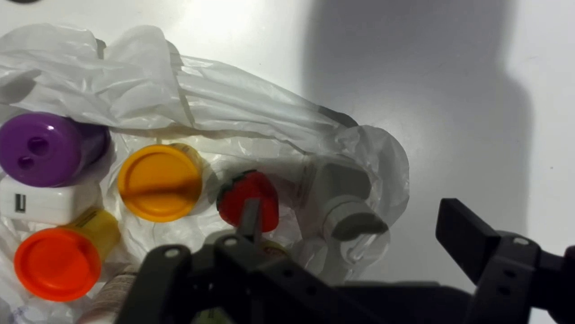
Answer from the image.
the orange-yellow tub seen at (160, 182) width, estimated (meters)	0.052
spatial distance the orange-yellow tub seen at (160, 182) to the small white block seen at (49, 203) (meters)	0.073
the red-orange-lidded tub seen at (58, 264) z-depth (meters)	0.218
